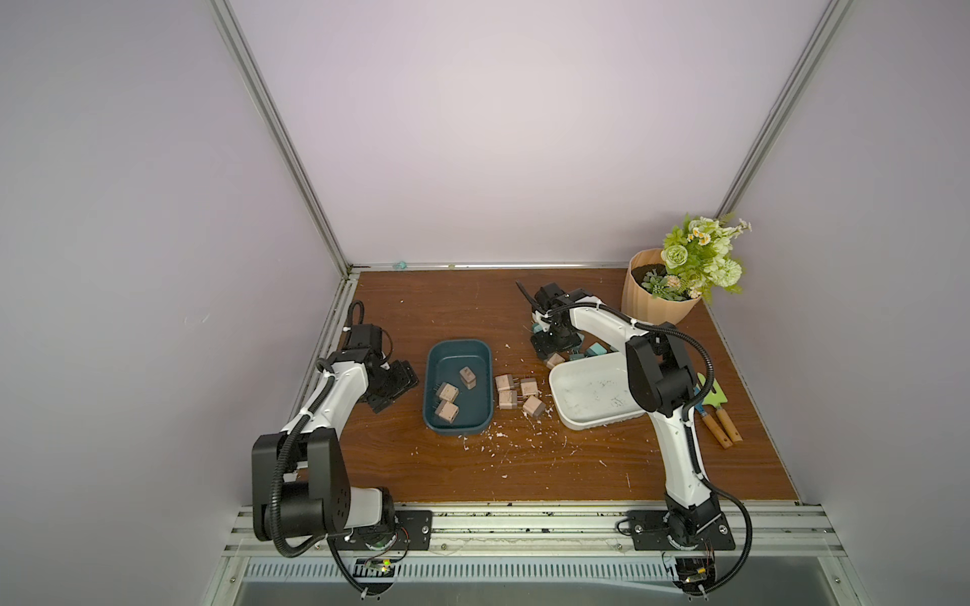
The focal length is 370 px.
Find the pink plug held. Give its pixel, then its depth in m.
(447, 391), 0.916 m
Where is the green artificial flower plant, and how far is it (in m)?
(695, 256), 0.871 m
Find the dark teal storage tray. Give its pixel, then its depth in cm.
(446, 359), 99.5 cm
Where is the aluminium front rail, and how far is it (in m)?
(781, 531), 0.757 m
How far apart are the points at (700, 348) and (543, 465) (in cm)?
47.1
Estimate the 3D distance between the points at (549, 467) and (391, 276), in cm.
78.3
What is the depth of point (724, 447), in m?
0.844
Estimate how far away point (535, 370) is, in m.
0.985
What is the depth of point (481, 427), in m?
0.823
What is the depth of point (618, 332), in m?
0.644
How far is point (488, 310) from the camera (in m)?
1.121
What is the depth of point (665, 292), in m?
0.925
